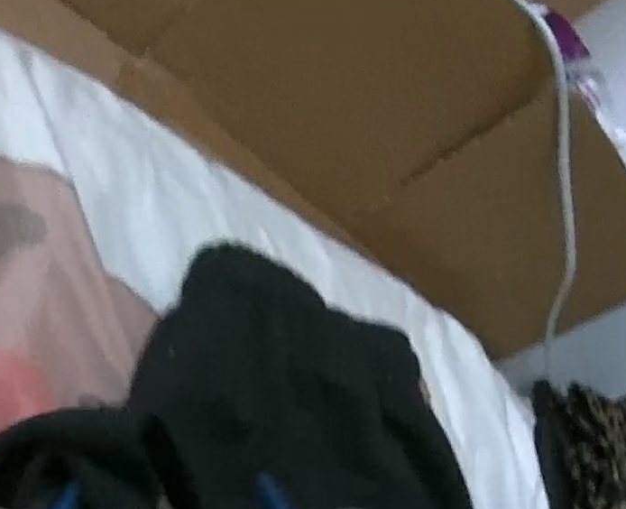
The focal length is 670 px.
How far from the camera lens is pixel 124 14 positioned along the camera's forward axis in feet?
1.394

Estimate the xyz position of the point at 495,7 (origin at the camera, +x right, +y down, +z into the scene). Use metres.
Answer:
(0.132, -0.171, 0.437)

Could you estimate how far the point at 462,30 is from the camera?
448 millimetres

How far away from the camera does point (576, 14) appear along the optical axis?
0.759 m

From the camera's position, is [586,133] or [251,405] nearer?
[251,405]

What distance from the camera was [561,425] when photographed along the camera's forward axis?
0.575 m

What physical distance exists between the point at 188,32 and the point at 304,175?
0.481 feet

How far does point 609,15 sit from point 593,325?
329mm

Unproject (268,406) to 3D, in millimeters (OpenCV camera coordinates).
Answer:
(-17, 61, 266)

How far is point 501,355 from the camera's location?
0.643 metres

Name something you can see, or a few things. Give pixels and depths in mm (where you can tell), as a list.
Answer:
- white cable (566, 202)
- black garment (268, 359): 278 mm

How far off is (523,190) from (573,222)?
0.156ft

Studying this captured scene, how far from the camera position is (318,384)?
29.3 centimetres

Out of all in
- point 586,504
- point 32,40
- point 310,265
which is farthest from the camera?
point 586,504

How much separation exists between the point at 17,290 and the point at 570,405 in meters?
0.513

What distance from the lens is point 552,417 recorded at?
58.2 cm

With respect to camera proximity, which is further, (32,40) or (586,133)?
(586,133)

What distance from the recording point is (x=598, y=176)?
50.0 cm
